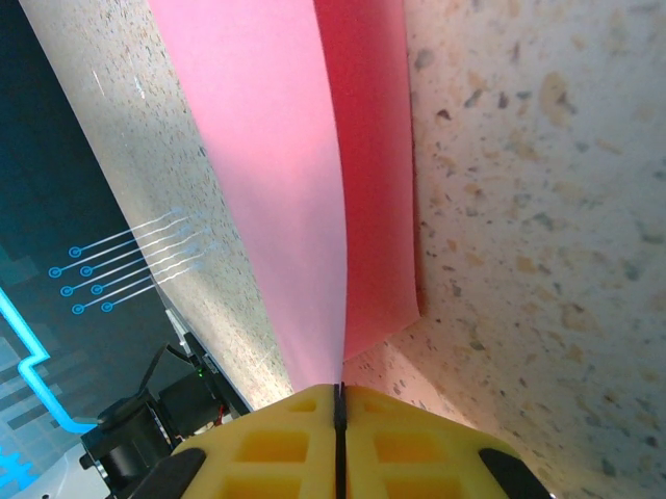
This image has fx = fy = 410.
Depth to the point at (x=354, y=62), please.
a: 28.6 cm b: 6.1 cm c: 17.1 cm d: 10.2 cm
b
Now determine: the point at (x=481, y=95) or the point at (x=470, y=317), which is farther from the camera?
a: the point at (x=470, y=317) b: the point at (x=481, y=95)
a
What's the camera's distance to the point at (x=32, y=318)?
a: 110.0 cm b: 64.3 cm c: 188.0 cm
b
